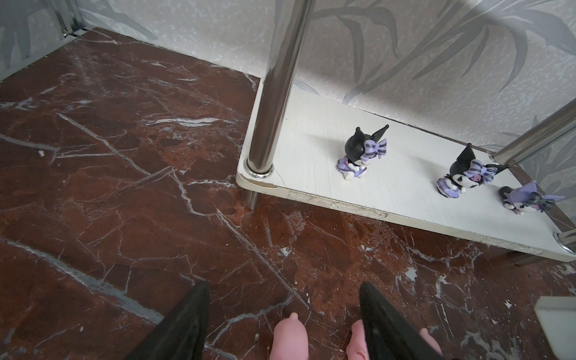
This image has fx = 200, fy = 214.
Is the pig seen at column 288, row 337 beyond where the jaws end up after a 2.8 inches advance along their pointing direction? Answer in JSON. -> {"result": false}
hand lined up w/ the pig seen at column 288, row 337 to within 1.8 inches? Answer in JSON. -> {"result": false}
